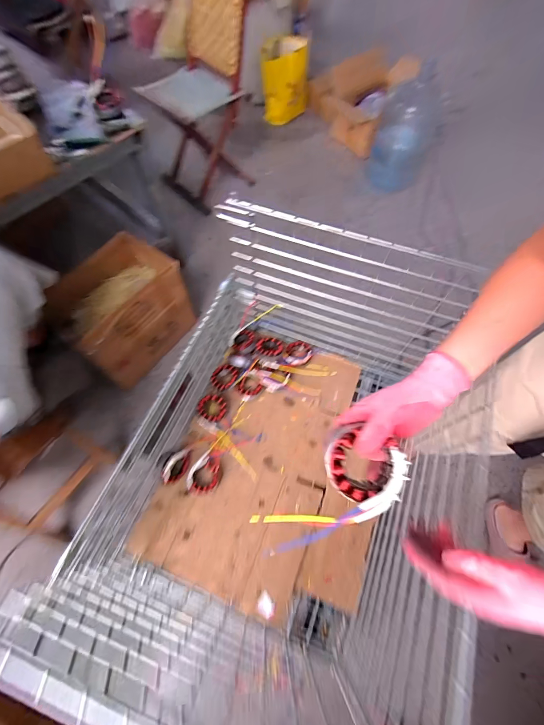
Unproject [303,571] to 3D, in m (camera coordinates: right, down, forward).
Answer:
(0.081, 0.541, 0.818)

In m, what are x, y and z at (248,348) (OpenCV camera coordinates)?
(-0.076, -0.045, 1.003)

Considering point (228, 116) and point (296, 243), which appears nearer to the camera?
point (296, 243)

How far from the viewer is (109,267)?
1.077 metres

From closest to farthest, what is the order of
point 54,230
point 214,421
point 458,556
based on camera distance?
point 458,556
point 214,421
point 54,230

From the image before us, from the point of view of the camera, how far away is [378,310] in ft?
2.581

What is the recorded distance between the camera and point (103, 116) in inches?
33.81

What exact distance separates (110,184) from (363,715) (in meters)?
1.787

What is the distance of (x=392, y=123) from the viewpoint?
55.12 inches

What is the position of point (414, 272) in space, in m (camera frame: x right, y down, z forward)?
(0.292, -0.186, 0.650)

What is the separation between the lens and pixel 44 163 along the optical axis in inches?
30.21

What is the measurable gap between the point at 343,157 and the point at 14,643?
1967mm

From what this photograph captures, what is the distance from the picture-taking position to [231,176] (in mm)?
1596

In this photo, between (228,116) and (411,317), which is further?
(228,116)

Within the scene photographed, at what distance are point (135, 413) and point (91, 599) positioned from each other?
0.611 meters

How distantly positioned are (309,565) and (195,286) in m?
1.190

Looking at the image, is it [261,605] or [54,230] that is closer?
[261,605]

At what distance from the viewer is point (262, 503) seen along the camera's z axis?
879 millimetres

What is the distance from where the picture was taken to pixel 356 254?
664mm

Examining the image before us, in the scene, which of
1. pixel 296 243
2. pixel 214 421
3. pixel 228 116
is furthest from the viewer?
pixel 228 116

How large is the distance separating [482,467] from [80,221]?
6.094 feet

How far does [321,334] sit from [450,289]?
15.31 inches

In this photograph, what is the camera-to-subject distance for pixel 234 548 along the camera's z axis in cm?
82.9
